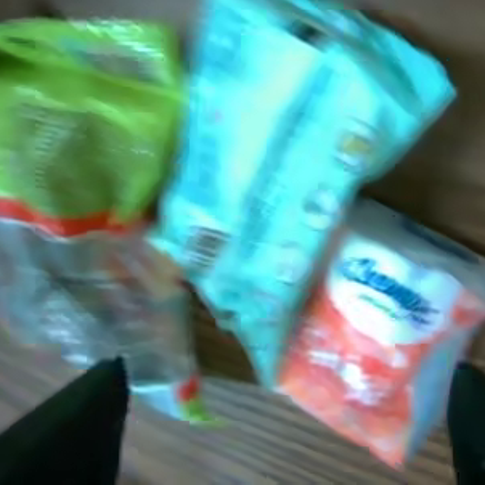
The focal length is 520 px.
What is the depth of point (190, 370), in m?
0.204
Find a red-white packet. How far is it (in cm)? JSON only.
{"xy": [397, 326], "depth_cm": 14.5}
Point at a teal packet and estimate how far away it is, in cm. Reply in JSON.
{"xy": [293, 148], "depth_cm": 13.9}
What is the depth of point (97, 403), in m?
0.080
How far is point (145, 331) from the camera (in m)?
0.197
